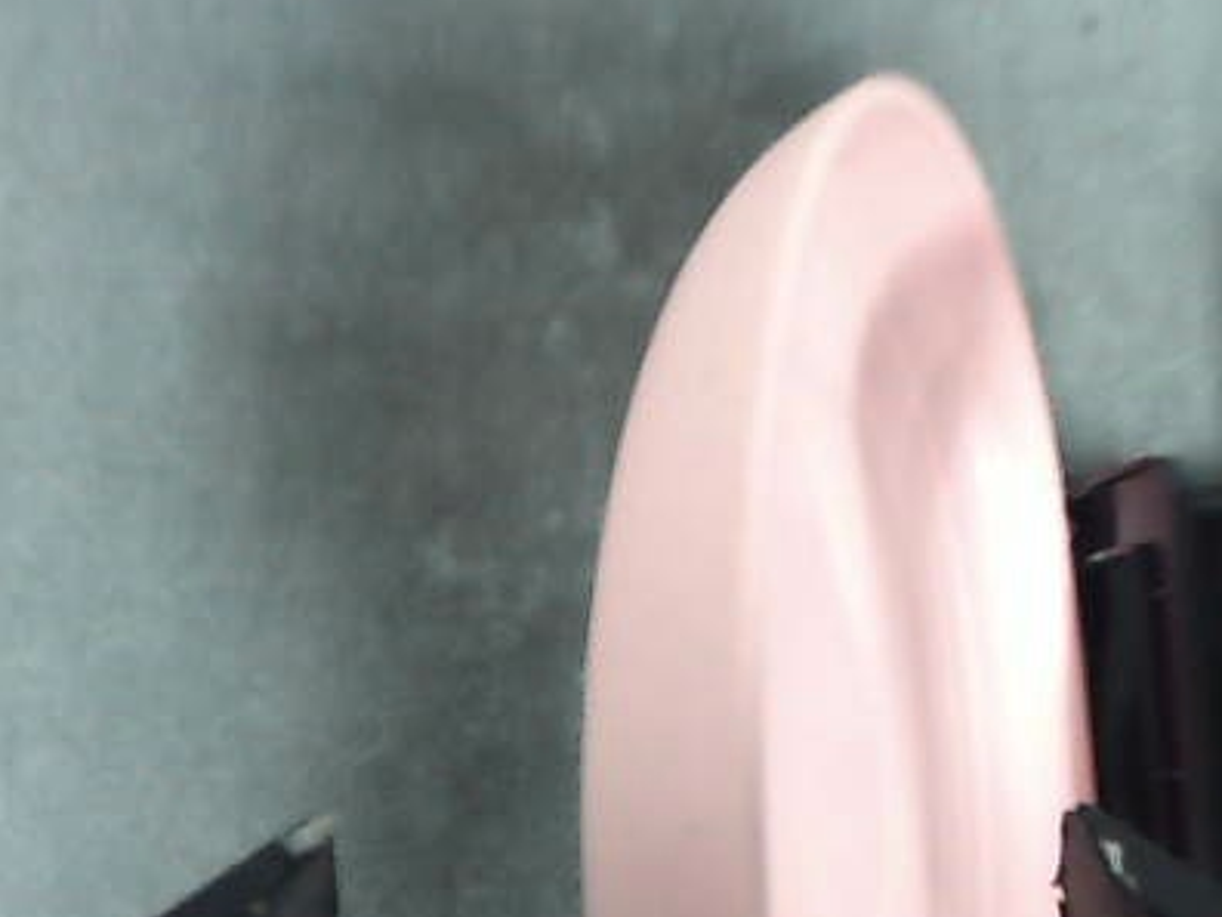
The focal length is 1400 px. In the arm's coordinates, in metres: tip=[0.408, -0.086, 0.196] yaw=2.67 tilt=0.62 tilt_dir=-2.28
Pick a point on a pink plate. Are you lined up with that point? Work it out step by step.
Pink plate: pixel (840, 742)
Going straight down, the gripper lands at: (685, 857)
Gap right in the image ~ 0.042 m
Gap up in the image ~ 0.019 m
Image right, in the arm's axes = (cos(yaw), sin(yaw)) = (cos(2.67), sin(2.67)) = (-0.891, 0.454)
Image up, in the arm's axes = (-sin(yaw), cos(yaw)) = (-0.454, -0.891)
Move = gap right * image right + gap up * image up = 0.042 * (-0.891, 0.454) + 0.019 * (-0.454, -0.891) = (-0.046, 0.002) m
New position = tip + move = (0.408, -0.086) + (-0.046, 0.002) = (0.362, -0.084) m
Distance to move = sqrt((-0.046)**2 + 0.002**2) = 0.046 m
Lined up (within 0.02 m)? 0.046 >= 0.02, so no
